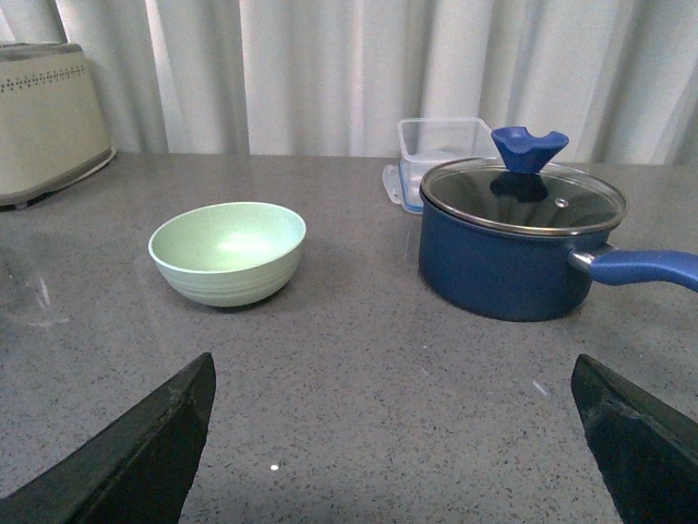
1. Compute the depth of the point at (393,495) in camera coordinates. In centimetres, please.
23.5
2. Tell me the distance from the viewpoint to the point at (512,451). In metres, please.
0.258
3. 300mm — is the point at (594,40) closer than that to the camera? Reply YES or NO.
NO.
